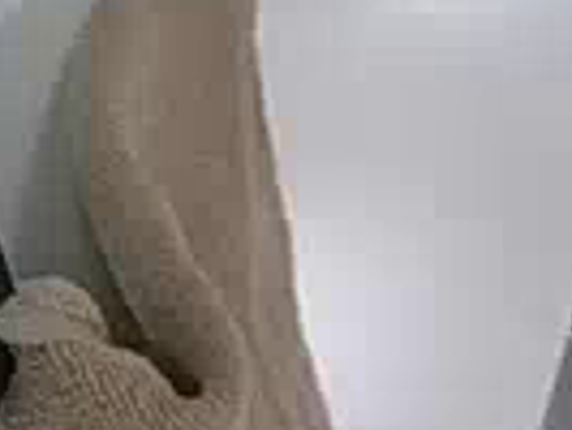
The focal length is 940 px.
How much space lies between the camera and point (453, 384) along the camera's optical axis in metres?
0.517

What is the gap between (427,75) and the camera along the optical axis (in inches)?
21.72

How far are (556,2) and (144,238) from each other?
1.541 ft

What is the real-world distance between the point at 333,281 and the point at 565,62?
1.062 ft

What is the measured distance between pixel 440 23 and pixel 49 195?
30.4 cm

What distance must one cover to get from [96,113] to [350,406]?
19.5 cm

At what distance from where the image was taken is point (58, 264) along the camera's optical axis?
13.62 inches

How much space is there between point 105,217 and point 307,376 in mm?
117

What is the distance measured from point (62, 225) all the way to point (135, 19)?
8.2 cm

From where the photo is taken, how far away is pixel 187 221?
0.351 metres

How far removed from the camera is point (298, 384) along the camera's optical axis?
0.391m

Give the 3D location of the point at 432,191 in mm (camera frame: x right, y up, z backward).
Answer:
(83, 13, -535)

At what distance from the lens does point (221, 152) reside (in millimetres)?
367

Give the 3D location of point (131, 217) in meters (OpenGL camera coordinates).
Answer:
(-0.054, -0.001, -0.331)

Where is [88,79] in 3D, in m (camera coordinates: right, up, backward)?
(-0.076, 0.051, -0.373)

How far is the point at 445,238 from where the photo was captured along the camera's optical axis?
1.760 ft

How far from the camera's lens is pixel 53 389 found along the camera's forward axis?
10.40 inches

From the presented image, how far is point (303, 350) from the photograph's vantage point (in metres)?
0.398
